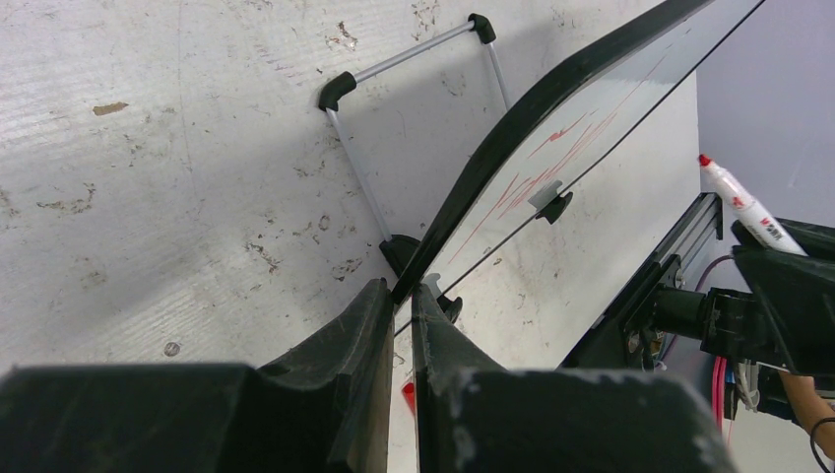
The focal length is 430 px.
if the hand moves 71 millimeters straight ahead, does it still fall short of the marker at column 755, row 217 No
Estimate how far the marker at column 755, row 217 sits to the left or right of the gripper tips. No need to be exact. Right 152 millimeters
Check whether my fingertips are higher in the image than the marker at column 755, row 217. No
